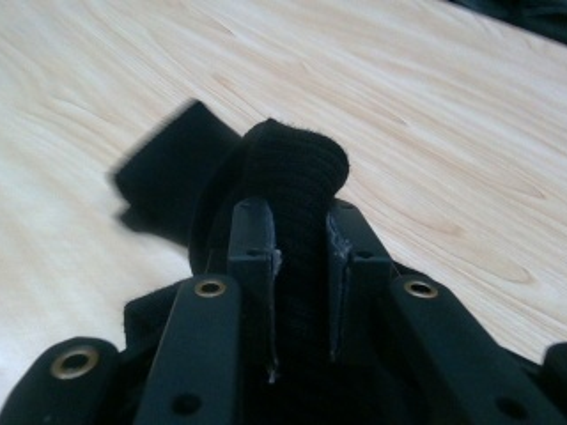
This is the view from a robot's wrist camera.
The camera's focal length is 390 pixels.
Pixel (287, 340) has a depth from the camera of 8 cm.
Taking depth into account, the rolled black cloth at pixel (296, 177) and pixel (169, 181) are 13 cm apart.
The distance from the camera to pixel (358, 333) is 8 cm.
